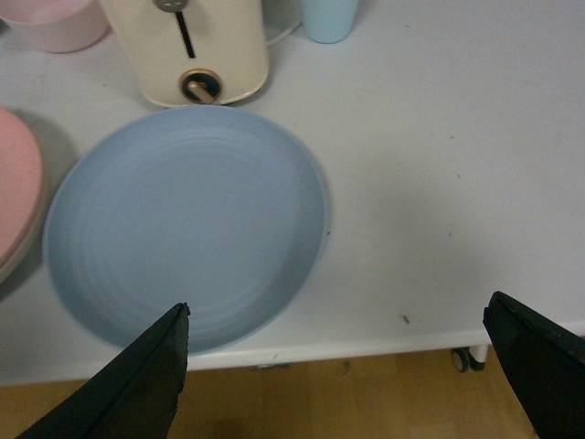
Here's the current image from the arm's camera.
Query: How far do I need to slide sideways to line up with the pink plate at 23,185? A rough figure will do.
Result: 9 inches to the left, roughly.
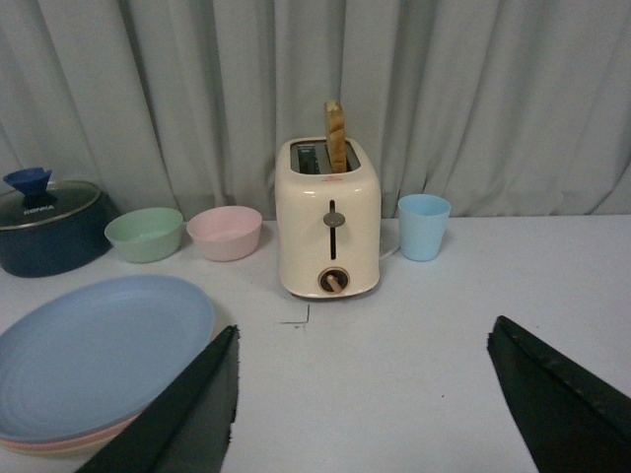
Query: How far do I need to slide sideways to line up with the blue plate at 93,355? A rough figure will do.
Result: 10 inches to the left, roughly.
